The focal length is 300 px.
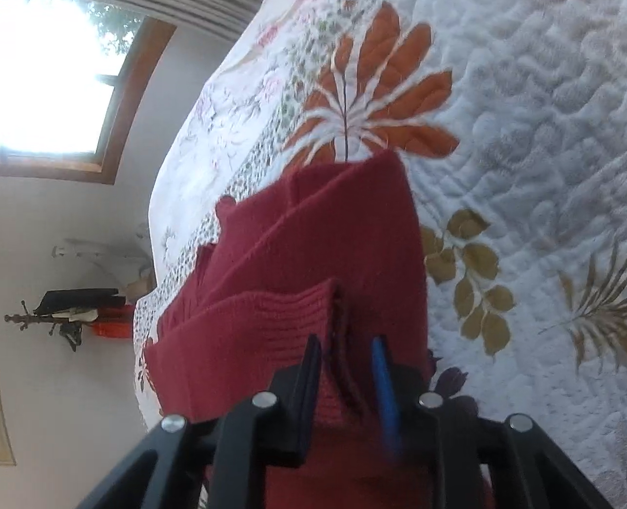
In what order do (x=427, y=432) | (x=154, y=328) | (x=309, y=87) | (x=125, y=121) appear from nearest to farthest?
(x=427, y=432)
(x=309, y=87)
(x=154, y=328)
(x=125, y=121)

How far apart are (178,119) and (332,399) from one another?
1.979 meters

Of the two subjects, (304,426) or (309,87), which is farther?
(309,87)

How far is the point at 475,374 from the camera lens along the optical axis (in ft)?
0.486

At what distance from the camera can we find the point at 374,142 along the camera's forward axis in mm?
183

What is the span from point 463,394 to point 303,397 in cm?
12.1

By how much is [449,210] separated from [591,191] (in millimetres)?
92

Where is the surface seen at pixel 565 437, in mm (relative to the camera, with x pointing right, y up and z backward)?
(156, -115, -110)

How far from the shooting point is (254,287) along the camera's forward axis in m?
0.187

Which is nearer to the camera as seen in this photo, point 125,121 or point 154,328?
point 154,328

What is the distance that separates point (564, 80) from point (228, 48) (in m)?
1.735

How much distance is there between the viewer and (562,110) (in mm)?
107

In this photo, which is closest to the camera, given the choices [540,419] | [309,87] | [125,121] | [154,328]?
[540,419]

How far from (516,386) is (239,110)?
83.6cm

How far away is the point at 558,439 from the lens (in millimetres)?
113

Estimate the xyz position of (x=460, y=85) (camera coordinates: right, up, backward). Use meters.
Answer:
(0.086, 0.106, -0.146)

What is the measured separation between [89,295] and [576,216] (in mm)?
2443

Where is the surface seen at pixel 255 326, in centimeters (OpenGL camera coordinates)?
(-3.5, -4.3, -17.5)

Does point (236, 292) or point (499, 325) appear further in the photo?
point (236, 292)

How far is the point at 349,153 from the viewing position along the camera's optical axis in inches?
7.15

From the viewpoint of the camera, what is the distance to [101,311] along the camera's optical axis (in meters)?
1.869

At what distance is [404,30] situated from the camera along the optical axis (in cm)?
16.0

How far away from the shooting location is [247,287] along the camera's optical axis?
0.192m
